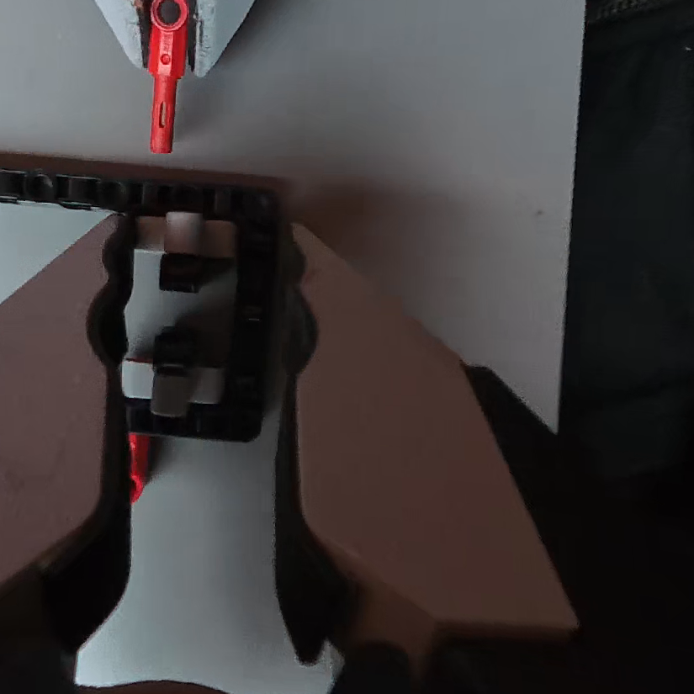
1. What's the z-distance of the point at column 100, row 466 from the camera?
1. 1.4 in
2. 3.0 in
2
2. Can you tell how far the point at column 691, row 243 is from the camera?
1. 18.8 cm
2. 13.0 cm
1
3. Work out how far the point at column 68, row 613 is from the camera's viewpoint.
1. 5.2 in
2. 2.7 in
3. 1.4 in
2
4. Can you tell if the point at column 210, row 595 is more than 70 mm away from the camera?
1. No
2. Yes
2
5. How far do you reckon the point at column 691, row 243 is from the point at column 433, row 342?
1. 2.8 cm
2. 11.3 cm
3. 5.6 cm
2
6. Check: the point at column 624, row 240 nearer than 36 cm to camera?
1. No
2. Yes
2
